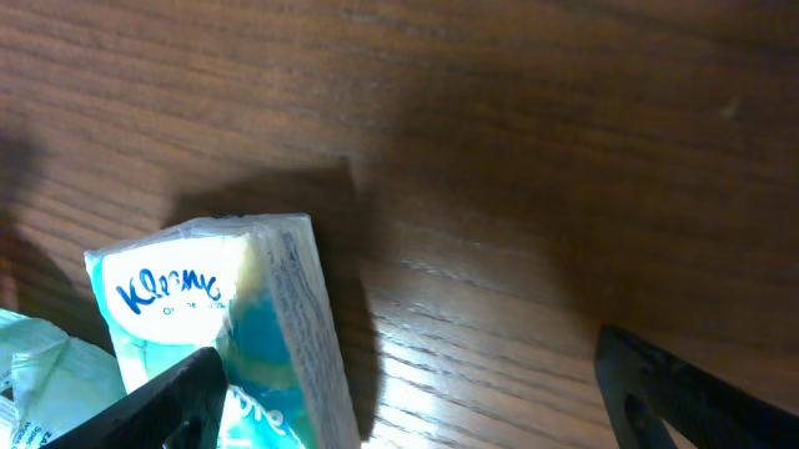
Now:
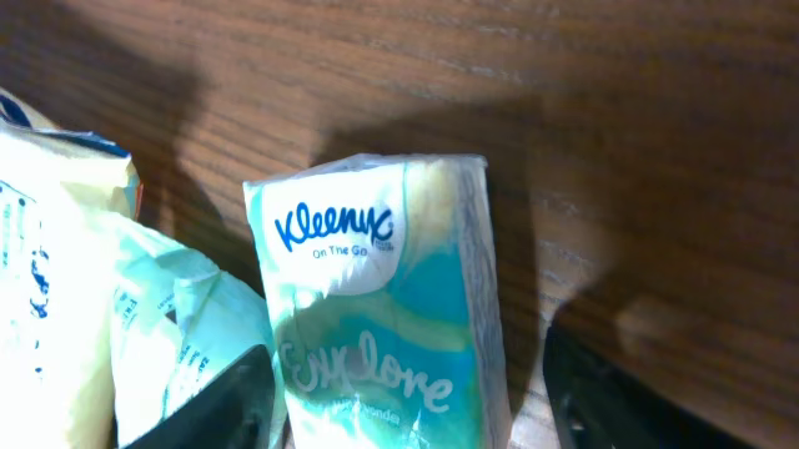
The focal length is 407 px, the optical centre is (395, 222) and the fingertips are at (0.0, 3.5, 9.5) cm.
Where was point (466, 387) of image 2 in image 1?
[295, 416]
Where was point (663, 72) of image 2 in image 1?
[430, 149]
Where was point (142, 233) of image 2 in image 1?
out of view
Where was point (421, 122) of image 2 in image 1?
[253, 188]
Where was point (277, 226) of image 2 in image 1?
[120, 292]
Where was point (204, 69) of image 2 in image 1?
[39, 138]
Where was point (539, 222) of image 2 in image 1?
[362, 271]
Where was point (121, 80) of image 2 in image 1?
out of view
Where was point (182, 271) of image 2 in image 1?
[25, 342]
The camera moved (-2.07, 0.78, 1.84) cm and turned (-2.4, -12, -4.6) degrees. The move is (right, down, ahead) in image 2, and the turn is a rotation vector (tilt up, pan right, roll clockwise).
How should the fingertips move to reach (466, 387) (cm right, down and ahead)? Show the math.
Same point in image 1: (295, 416)
Lens distortion: small
With the camera's turn undone = (295, 416) rotated by (2.4, 12, 4.6) degrees = (369, 385)
Shift in x = 369 - 466 = -97 px
Pixels from centre = 369 - 395 = -26 px
Depth = (focal length × move right - pixels from centre × move ahead) / shift = (407 × (-2.07) - (-26) × 1.84) / (-97) = (-842.49 - (-47.84)) / (-97) = -794.65 / (-97) = 8.2 cm
Right of the camera = (x - centre x) × depth / focal length = (466 - 395) × 8.2 / 407 = 1.4 cm
Down from the camera = (y - centre y) × depth / focal length = (387 - 222) × 8.2 / 407 = 3.3 cm
From the fingertips = (right, down, depth) - fingertips = (1.4, 3.3, 8.2) - (0.0, 3.5, 9.5) = (1.4, -0.2, -1.3) cm
Between the fingers? yes
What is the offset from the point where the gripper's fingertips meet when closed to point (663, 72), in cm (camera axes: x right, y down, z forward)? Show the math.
Same point in image 1: (430, 149)
Lens distortion: small
With the camera's turn undone = (430, 149) rotated by (2.4, 12, 4.6) degrees = (526, 134)
Shift in x = 526 - 663 = -137 px
Pixels from centre = 526 - 395 = 131 px
Depth = (focal length × move right - pixels from centre × move ahead) / shift = (407 × (-2.07) - 131 × 1.84) / (-137) = (-842.49 - 241.04) / (-137) = -1083.53 / (-137) = 7.9 cm
Right of the camera = (x - centre x) × depth / focal length = (663 - 395) × 7.9 / 407 = 5.2 cm
Down from the camera = (y - centre y) × depth / focal length = (72 - 222) × 7.9 / 407 = -2.9 cm
From the fingertips = (right, down, depth) - fingertips = (5.2, -2.9, 7.9) - (0.0, 3.5, 9.5) = (5.2, -6.4, -1.6) cm
Between the fingers? no
